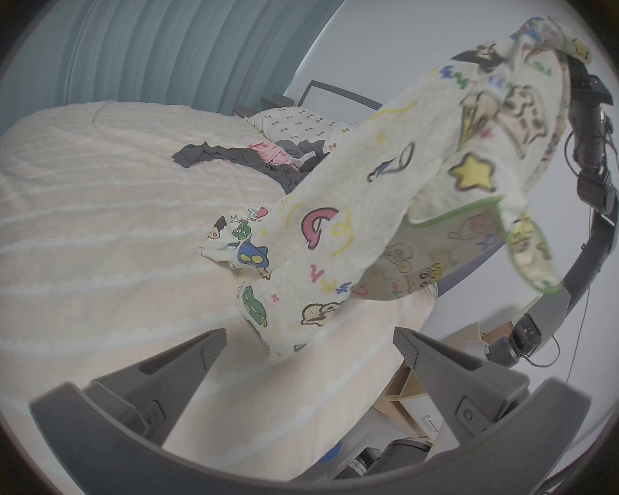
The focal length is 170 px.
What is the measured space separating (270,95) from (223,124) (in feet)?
2.90

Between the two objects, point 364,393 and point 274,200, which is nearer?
point 364,393

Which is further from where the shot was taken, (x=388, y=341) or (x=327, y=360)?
(x=388, y=341)

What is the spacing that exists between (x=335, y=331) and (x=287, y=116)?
1.13 metres

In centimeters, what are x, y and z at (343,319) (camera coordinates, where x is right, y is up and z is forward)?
(6.0, -12.8, 29.5)

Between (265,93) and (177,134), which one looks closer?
(177,134)

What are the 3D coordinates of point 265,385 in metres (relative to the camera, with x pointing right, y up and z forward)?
(-0.051, -0.162, 0.170)

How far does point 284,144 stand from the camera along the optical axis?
597 millimetres

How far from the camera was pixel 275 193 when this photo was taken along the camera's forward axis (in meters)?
0.48

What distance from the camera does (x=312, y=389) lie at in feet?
0.62

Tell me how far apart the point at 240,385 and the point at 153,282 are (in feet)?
0.55

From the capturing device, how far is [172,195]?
28.3 cm

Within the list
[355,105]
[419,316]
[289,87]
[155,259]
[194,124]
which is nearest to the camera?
[155,259]

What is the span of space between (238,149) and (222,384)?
59.4 centimetres

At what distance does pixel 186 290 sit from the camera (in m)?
0.20

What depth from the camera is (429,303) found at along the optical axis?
0.51m

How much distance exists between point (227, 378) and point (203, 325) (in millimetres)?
69

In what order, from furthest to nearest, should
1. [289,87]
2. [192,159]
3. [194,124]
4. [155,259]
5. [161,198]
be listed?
[289,87] → [194,124] → [192,159] → [161,198] → [155,259]

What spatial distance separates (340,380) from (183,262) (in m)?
0.28

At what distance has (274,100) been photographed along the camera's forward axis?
3.795 ft

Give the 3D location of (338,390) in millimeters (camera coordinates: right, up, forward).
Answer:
(41, -201, 202)

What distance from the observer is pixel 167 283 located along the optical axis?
18.8 cm

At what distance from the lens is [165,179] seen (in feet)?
0.98
